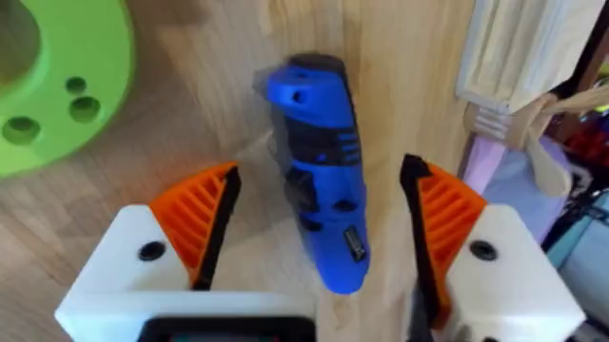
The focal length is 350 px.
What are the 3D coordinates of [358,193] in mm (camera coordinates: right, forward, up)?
(30, 208, -16)

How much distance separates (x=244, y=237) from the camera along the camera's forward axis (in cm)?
24.0

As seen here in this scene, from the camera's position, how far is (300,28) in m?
0.189

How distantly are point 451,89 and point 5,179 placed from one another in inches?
12.62

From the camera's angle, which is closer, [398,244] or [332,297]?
[332,297]

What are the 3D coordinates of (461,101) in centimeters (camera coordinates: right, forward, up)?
(15.2, 34.4, 6.5)

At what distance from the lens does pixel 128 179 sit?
0.557ft

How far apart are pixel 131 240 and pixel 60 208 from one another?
5.8 cm

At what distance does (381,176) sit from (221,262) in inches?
6.21

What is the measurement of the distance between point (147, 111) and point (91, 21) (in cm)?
5.2

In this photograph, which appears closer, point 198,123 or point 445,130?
point 198,123

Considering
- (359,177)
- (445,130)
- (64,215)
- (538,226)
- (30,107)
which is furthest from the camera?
(538,226)

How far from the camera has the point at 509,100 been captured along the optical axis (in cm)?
29.7

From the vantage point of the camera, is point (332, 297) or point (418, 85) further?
point (332, 297)

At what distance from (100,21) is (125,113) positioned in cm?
4.8

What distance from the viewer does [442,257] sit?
126mm

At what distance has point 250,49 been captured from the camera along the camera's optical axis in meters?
0.177

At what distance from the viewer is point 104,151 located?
156 mm

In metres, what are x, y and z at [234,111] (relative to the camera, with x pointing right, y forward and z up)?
(-0.040, 0.188, 0.030)

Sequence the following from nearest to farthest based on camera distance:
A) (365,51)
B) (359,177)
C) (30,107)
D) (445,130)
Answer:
1. (30,107)
2. (359,177)
3. (365,51)
4. (445,130)

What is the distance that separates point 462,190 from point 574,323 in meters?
0.062

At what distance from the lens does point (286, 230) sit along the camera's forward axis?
266mm

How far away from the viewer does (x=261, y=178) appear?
224 millimetres
